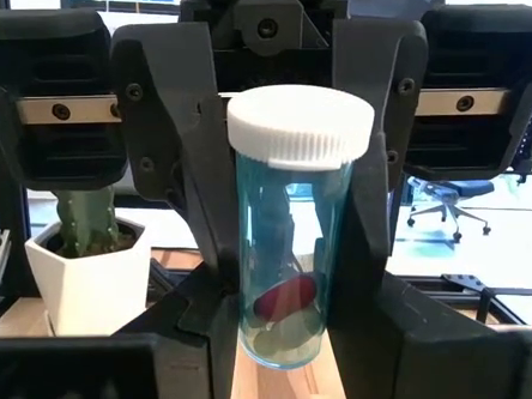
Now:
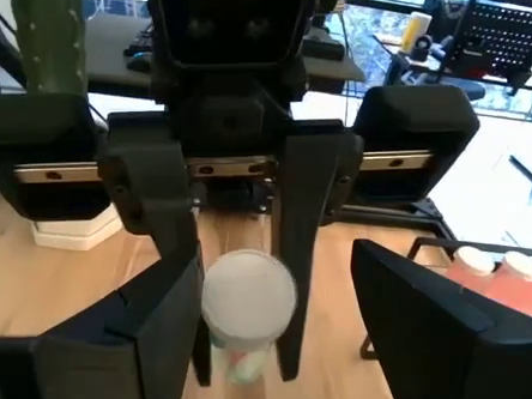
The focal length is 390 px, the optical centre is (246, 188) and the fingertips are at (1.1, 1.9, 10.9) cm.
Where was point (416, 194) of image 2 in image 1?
[495, 162]
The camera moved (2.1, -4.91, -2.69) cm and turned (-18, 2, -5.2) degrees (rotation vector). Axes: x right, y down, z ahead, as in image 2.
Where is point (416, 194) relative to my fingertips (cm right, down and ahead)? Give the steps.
In image 1: (495, 162)
Lens distortion: small
With the camera's turn undone = (495, 162) rotated by (18, -2, 5.2) degrees = (498, 58)
Shift in y = 58 - 194 = -136 px
Pixels from centre = 58 - 188 = -130 px
Depth = (focal length · move down - pixels from centre · move ahead) / shift = (390 · (-4.91) - (-130) · (-2.69)) / (-136) = (-1914.9 - 349.7) / (-136) = -2264.6 / (-136) = 16.7 cm
Right of the camera = (x - centre x) · depth / focal length = (416 - 246) · 16.7 / 390 = 7.3 cm
Down from the camera = (y - centre y) · depth / focal length = (194 - 188) · 16.7 / 390 = 0.3 cm
Offset = (right, down, depth) - fingertips = (7.3, 0.3, 16.7) - (1.1, 1.9, 10.9) = (6.2, -1.6, 5.8) cm
Would the fingertips close on that exact spot? no
